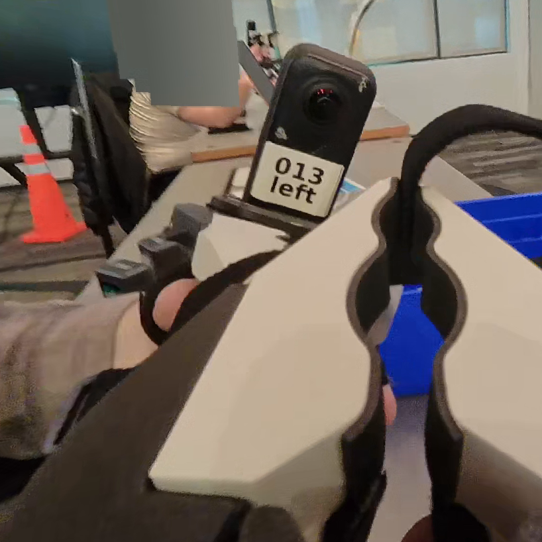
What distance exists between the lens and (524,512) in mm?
62

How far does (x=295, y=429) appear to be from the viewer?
73mm

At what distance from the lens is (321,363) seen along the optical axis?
8.1 cm

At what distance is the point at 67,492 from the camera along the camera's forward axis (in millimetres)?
72

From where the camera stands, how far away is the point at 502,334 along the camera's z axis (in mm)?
79

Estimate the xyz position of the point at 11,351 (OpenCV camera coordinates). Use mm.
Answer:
(-144, 45, 374)

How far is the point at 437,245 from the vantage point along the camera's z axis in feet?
0.33

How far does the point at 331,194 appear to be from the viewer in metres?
0.27

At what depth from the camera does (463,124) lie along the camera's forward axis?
12.2cm

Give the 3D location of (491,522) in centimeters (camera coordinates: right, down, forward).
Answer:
(3.1, 3.5, 7.1)

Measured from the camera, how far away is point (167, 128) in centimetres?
218.7
